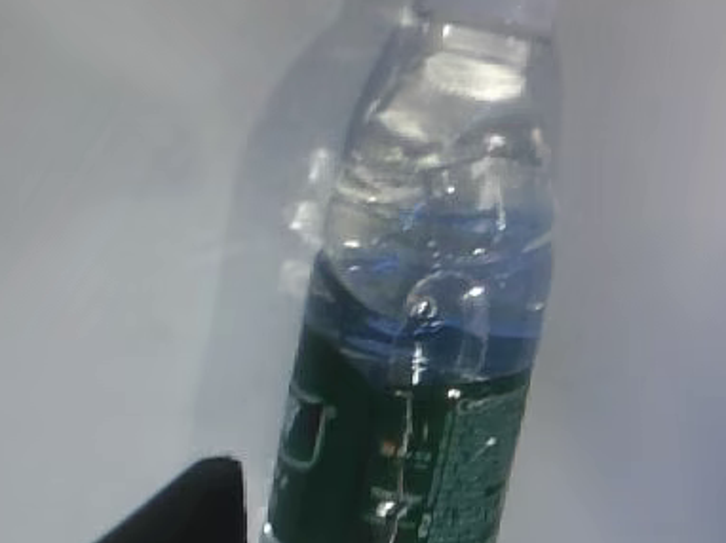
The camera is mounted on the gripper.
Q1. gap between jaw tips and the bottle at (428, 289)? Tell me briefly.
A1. Around 9.8cm, I'd say.

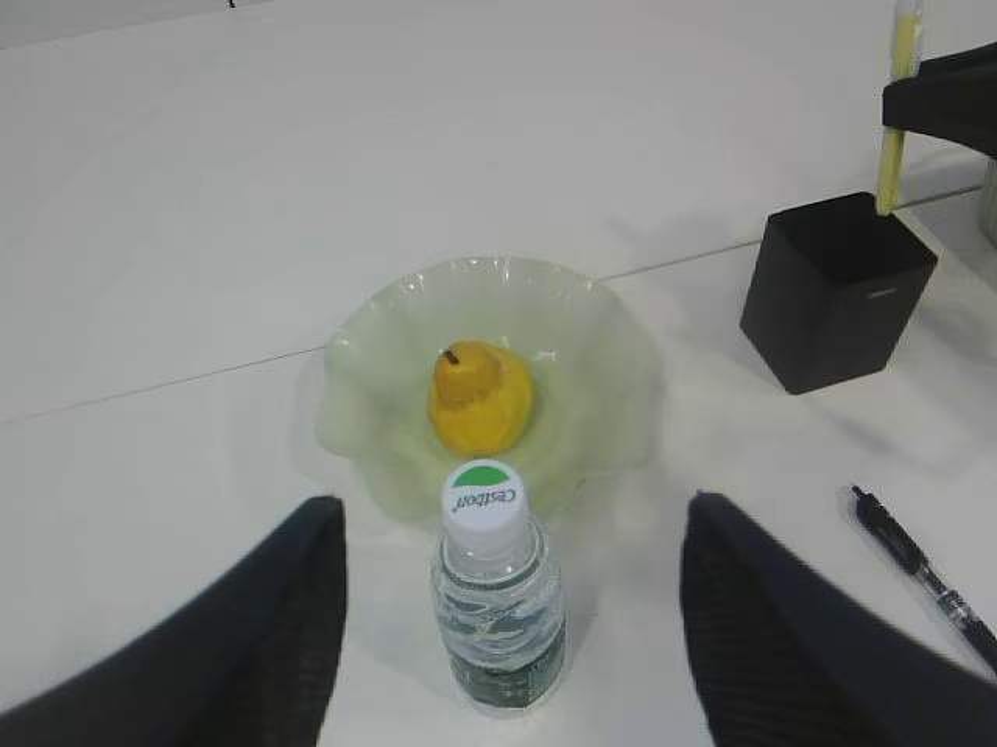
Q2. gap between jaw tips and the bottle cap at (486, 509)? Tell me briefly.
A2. Around 15.9cm, I'd say.

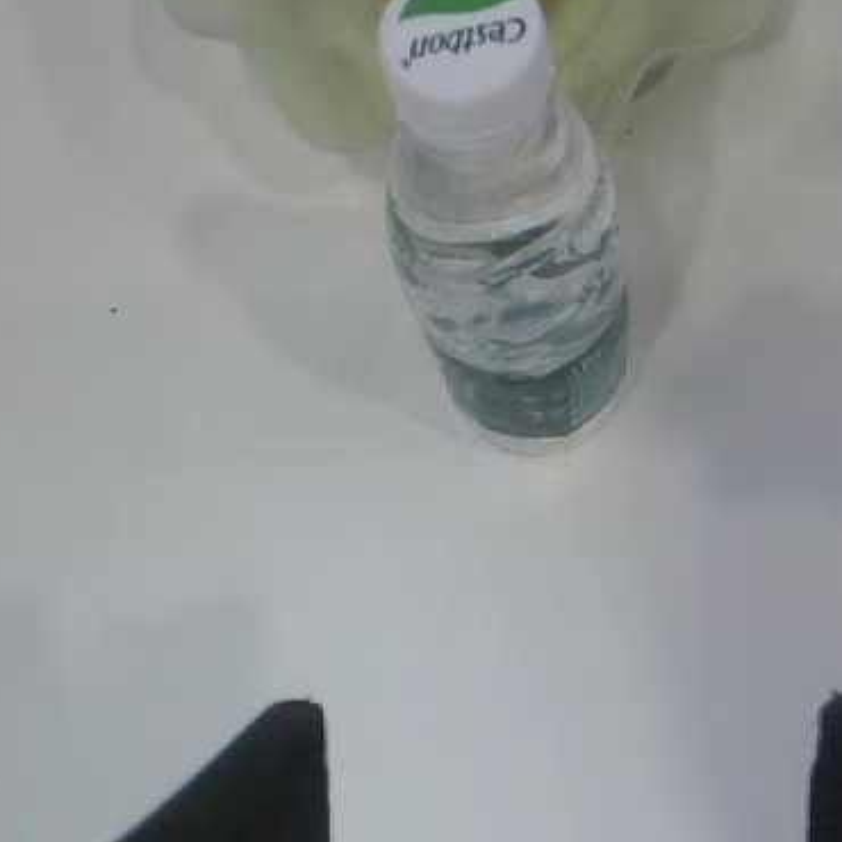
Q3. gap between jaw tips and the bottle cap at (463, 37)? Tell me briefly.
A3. Around 14.4cm, I'd say.

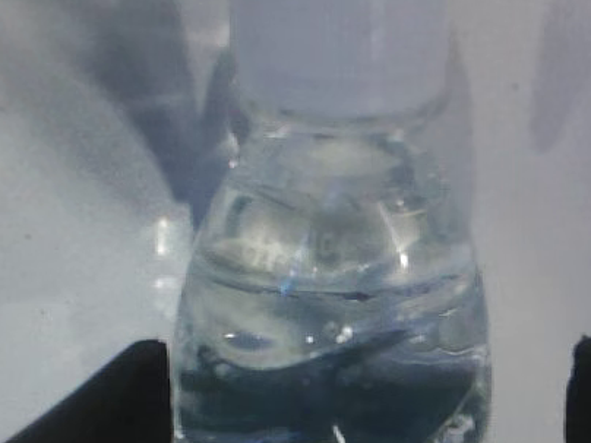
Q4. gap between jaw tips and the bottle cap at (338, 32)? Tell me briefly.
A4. Around 6.1cm, I'd say.

